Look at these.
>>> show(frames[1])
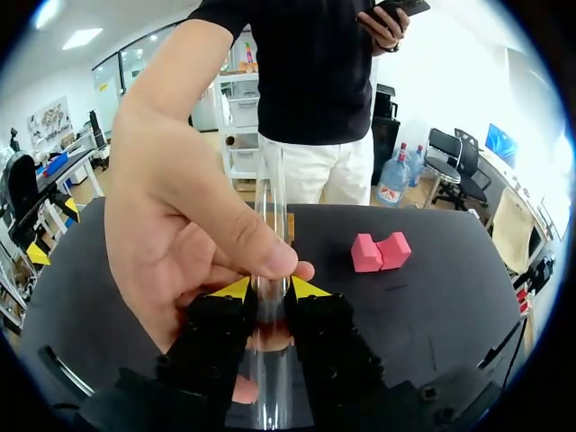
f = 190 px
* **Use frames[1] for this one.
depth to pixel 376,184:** 172.0 cm.
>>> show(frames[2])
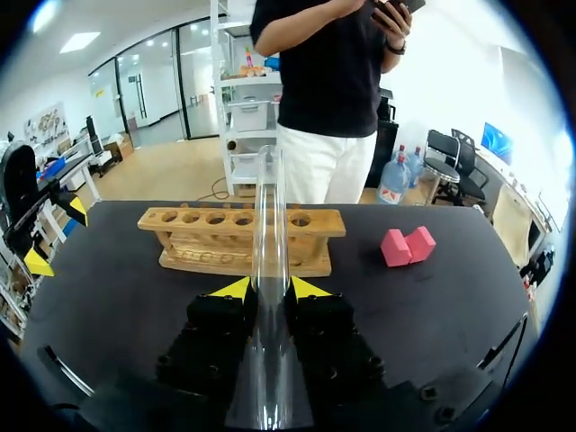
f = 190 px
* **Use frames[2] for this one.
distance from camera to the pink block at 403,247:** 21.8 cm.
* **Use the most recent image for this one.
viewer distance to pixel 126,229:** 29.3 cm.
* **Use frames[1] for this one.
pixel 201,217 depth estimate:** 7.4 cm.
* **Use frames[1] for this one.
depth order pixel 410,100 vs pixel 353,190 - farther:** Pixel 410,100.
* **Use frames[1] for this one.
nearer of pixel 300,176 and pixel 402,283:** Pixel 402,283.
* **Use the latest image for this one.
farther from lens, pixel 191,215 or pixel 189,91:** Pixel 189,91.
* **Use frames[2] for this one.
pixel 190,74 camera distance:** 237.2 cm.
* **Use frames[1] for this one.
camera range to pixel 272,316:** 8.7 cm.
